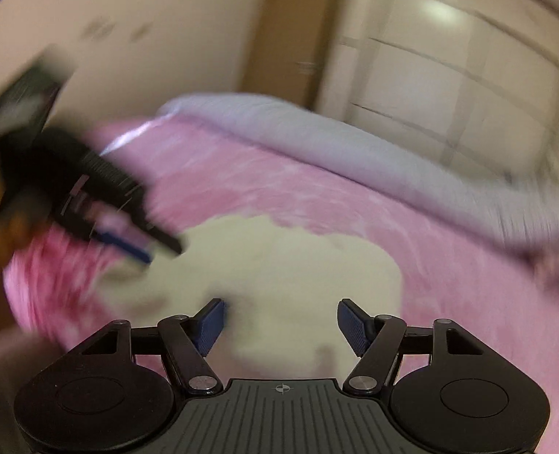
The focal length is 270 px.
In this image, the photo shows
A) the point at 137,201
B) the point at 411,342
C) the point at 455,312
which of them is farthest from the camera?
the point at 455,312

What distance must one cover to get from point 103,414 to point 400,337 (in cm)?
8.6

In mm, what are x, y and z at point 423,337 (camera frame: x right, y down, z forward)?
(49, 37, 79)

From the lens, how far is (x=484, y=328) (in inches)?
12.86

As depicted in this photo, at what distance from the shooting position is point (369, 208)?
66.3cm

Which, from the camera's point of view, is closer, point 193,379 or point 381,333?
point 193,379

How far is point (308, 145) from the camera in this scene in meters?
0.88

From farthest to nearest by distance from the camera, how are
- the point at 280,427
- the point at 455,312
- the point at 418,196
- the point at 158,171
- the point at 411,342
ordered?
the point at 418,196
the point at 158,171
the point at 455,312
the point at 411,342
the point at 280,427

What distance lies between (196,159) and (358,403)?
2.287 feet

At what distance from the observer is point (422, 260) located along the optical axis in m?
0.48

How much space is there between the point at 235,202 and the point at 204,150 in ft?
1.02

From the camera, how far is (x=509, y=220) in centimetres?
61.0

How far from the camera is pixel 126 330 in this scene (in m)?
0.08

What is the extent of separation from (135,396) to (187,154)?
0.72 m

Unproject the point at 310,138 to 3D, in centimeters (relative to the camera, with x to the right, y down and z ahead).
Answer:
(10.3, -29.7, 88.4)

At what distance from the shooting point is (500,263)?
0.56m

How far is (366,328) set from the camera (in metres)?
0.09

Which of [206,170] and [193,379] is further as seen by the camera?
[206,170]

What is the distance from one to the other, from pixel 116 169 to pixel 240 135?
2.634 feet

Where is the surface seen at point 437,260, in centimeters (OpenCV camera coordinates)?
(32.6, 6.6, 49.8)

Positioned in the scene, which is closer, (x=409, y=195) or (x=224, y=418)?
(x=224, y=418)

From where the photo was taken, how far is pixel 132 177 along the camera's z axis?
0.17 metres

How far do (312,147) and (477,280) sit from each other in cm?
63.9
